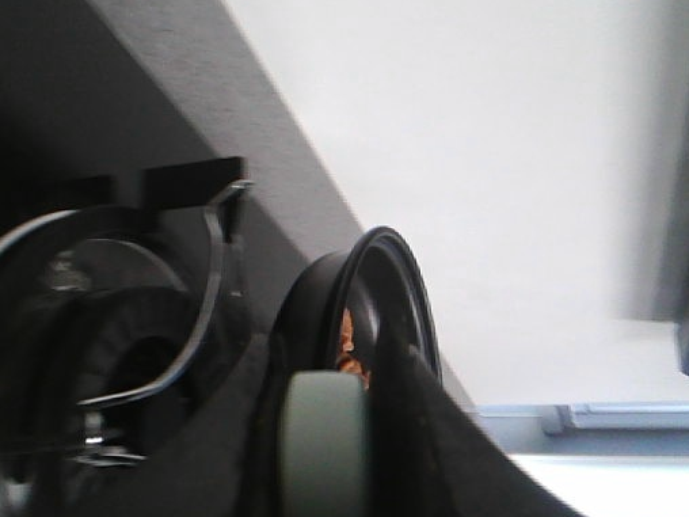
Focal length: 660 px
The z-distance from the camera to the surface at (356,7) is 412 mm.
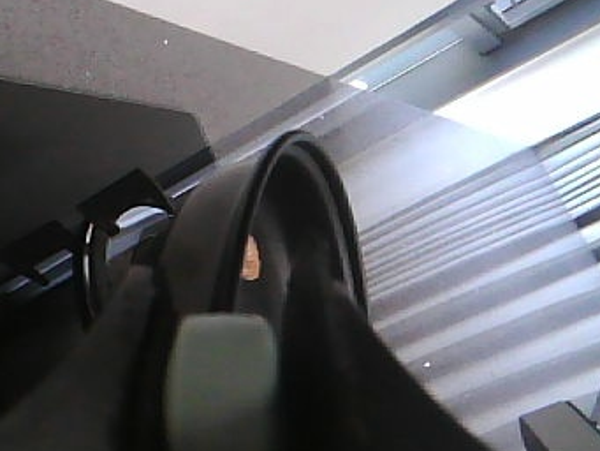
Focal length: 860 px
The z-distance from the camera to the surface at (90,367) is 94 mm.
